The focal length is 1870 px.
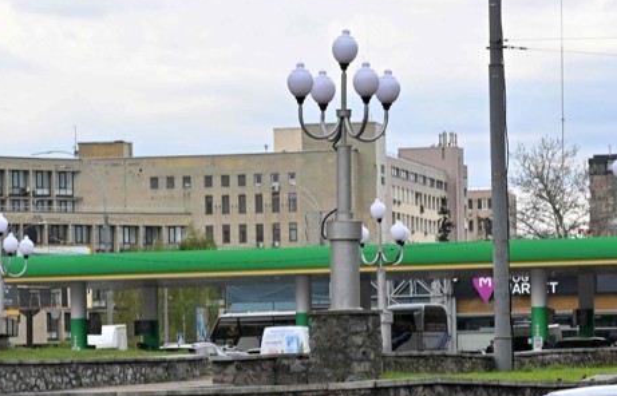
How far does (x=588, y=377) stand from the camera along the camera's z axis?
2852cm

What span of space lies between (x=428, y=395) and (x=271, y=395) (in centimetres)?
230

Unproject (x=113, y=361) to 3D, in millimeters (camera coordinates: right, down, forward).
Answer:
(-4210, 3545, 40643)

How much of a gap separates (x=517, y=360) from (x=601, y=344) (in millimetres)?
29249

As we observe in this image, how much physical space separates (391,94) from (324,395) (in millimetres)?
6543

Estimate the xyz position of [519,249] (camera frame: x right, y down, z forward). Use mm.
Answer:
(8841, 2143, 77851)

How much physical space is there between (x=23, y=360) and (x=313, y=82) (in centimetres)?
822

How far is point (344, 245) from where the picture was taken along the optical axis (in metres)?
28.7

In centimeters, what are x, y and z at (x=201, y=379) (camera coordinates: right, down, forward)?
(-235, 399, 4119)

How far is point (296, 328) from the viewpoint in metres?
67.0

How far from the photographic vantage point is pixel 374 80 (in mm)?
30226

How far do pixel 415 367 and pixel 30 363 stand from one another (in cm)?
704

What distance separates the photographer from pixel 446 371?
3534 cm

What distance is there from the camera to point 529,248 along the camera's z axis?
7739 cm

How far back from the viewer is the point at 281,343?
216 ft

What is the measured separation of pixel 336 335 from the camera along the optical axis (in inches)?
1123

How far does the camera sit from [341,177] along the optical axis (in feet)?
93.2
